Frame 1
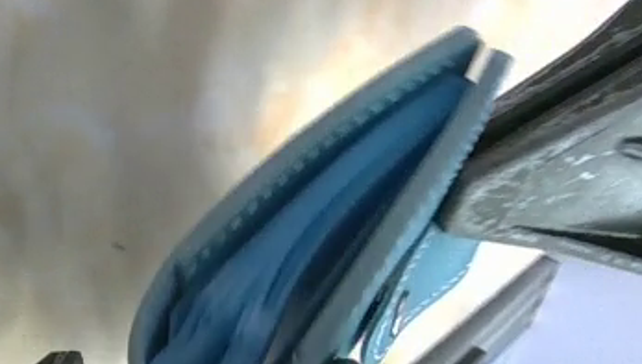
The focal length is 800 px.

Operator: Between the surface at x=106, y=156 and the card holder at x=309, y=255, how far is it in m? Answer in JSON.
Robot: {"result_m": 0.052}
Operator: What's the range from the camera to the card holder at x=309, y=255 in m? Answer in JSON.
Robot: {"result_m": 0.130}
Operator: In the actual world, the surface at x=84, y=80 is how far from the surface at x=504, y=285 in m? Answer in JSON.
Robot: {"result_m": 0.525}
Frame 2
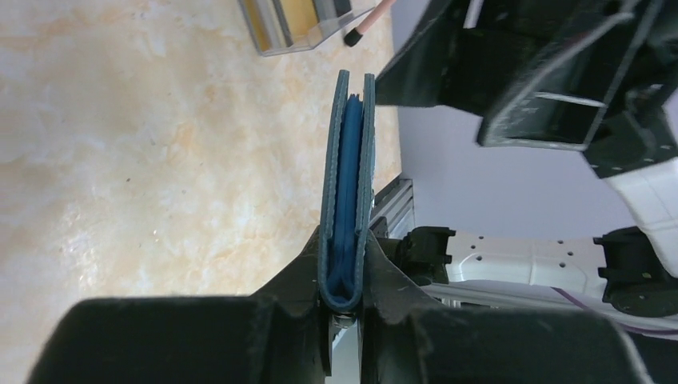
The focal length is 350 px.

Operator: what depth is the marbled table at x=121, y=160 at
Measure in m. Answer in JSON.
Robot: {"result_m": 0.233}
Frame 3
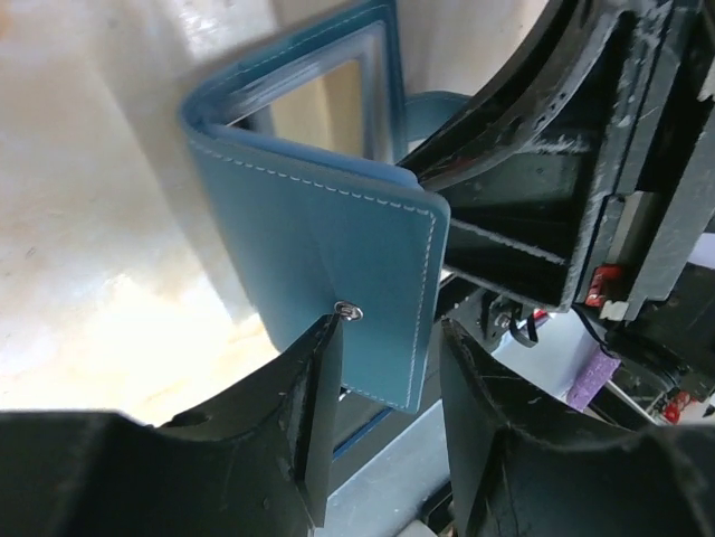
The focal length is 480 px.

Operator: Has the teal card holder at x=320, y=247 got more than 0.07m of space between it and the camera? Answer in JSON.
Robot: {"result": true}
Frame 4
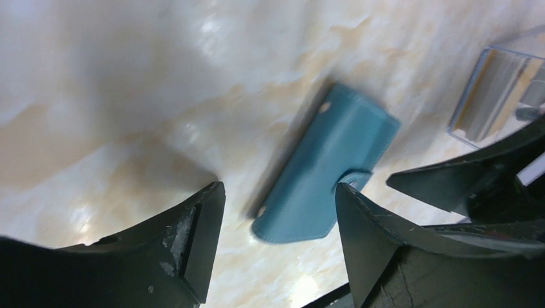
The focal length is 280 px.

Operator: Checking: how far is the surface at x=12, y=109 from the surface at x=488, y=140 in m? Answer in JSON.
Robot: {"result_m": 0.364}
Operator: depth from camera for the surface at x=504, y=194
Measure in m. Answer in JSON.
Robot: {"result_m": 0.212}
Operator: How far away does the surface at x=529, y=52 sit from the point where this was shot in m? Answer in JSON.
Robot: {"result_m": 0.274}
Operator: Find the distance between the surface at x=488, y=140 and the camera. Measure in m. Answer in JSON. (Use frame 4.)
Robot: {"result_m": 0.287}
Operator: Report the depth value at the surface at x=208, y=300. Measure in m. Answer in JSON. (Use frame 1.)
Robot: {"result_m": 0.124}
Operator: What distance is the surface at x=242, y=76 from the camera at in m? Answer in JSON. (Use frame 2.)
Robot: {"result_m": 0.333}
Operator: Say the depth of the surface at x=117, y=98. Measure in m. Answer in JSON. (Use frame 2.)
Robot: {"result_m": 0.230}
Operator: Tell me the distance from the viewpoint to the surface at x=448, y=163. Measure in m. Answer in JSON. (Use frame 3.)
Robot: {"result_m": 0.151}
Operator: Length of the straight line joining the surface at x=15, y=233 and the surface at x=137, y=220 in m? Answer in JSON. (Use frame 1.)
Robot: {"result_m": 0.037}
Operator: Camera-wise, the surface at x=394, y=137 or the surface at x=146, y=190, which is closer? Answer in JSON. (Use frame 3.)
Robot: {"result": "surface at x=146, y=190"}
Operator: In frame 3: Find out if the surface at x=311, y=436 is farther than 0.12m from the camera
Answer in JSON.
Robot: {"result": false}
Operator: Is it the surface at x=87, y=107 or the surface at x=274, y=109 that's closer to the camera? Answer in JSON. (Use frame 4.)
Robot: {"result": "surface at x=87, y=107"}
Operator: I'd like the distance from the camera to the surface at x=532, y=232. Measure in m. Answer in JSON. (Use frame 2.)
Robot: {"result_m": 0.779}
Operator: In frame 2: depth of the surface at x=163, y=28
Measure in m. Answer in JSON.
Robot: {"result_m": 0.257}
